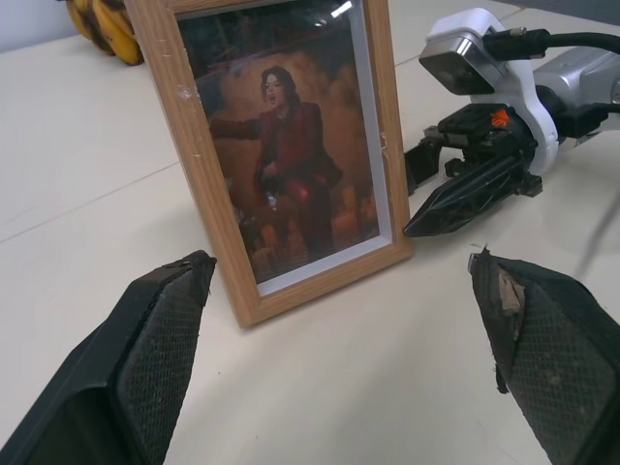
pixel (580, 401) camera range:
0.063 metres
straight-line distance pixel (486, 69) to pixel (245, 176):
0.147 metres
range to pixel (482, 313):
0.094 metres
distance camera to pixel (280, 244):
0.216 metres
